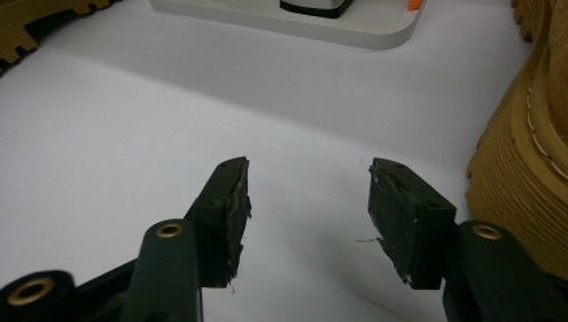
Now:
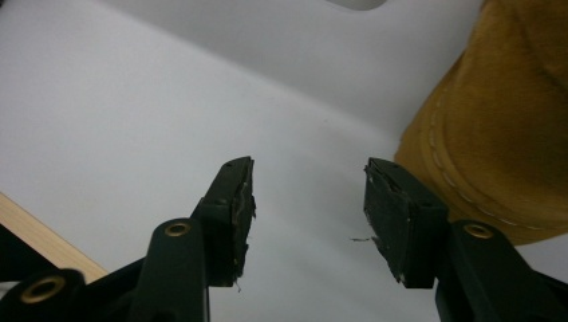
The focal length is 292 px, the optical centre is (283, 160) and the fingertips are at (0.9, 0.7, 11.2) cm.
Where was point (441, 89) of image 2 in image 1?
[527, 77]
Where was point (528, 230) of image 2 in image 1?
out of view
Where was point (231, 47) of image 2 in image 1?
[241, 93]
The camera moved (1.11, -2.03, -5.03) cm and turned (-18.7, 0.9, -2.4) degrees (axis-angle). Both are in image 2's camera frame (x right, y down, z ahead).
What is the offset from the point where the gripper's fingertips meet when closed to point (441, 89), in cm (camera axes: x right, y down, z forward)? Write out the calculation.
In image 1: (527, 77)
Lens distortion: small
Without the rotation = (527, 77) rotated by (18.7, -0.9, 2.4) degrees = (563, -26)
Disparity in x = 563 − 441 = 122 px
Pixels from centre = 563 − 283 = 280 px
Depth = (focal length × move right − pixels from centre × move ahead) ÷ disparity = (292 × 1.11 − 280 × (-5.03)) ÷ 122 = (324.12 − (-1408.4)) ÷ 122 = 1732.52 ÷ 122 = 14.2 cm
Right of the camera = (x − centre x) × depth ÷ focal length = (441 − 283) × 14.2 ÷ 292 = 7.7 cm
Down from the camera = (y − centre y) × depth ÷ focal length = (89 − 160) × 14.2 ÷ 292 = -3.5 cm
Offset = (right, down, depth) − fingertips = (7.7, -3.5, 14.2) − (0.9, 0.7, 11.2) = (6.8, -4.2, 3.0) cm
Between the fingers? no
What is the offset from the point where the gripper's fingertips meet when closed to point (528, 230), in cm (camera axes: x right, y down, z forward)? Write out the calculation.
In image 1: out of view, so can't triangulate
Estimated depth ≈ 12.4 cm
Right of the camera = (x − centre x) × depth ÷ focal length = (528 − 283) × 12.4 ÷ 292 = 10.4 cm
Down from the camera = (y − centre y) × depth ÷ focal length = (230 − 160) × 12.4 ÷ 292 = 3.0 cm
Offset = (right, down, depth) − fingertips = (10.4, 3.0, 12.4) − (0.9, 0.7, 11.2) = (9.5, 2.3, 1.2) cm
Between the fingers? no
